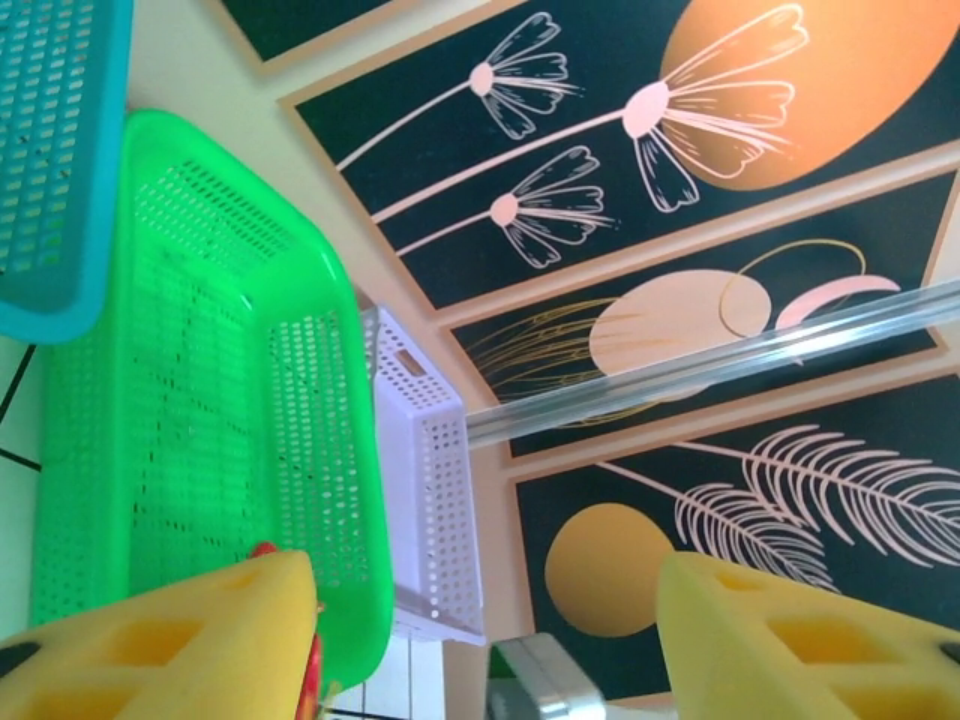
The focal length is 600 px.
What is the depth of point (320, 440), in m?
0.522
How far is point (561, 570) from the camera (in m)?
0.822
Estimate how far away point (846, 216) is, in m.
0.689
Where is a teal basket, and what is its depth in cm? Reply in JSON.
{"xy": [65, 48], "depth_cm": 34.1}
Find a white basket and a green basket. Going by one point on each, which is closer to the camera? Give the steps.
White basket: pixel (422, 419), depth ~ 86.4 cm
Green basket: pixel (212, 408), depth ~ 48.0 cm
Compare the depths: 48.0 < 86.4
Answer: green basket
